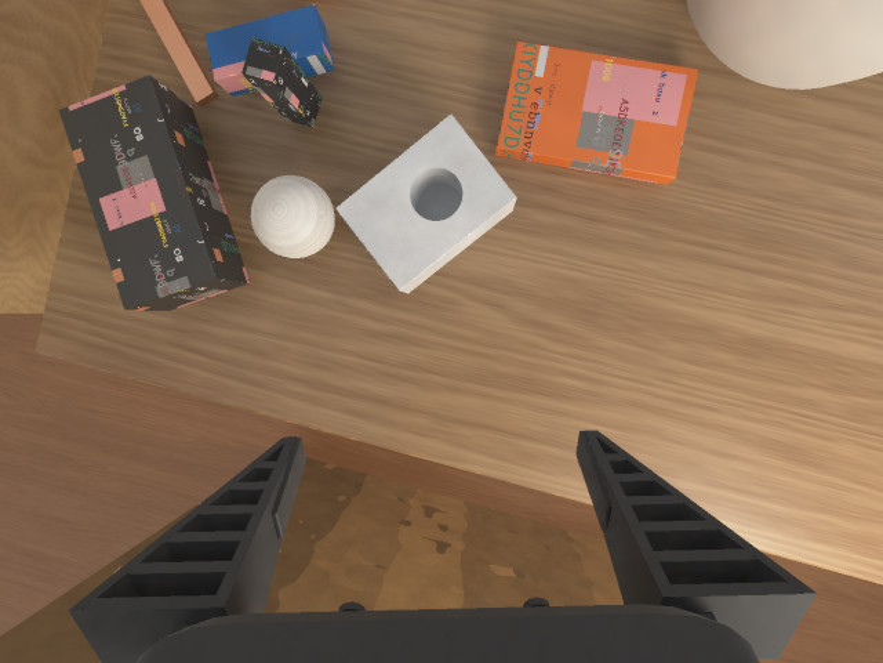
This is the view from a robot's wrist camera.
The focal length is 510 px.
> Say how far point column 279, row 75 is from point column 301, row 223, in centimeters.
10.1
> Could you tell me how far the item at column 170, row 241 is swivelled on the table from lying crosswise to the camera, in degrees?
72
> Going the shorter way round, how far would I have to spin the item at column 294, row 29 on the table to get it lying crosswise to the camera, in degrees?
12
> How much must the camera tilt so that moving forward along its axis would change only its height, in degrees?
5
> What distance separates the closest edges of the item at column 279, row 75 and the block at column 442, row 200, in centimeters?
8.2
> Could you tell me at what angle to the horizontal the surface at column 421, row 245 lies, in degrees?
0
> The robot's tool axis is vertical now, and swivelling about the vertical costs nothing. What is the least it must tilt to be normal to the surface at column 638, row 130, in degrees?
0
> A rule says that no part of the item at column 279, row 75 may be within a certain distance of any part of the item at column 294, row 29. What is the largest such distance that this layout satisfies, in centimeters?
0.8
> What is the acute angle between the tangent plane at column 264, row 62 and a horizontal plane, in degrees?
0
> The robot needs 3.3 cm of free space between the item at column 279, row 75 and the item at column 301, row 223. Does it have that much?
yes
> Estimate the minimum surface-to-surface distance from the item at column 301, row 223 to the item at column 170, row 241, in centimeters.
3.2
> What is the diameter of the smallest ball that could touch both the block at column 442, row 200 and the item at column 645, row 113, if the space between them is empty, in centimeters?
1.7
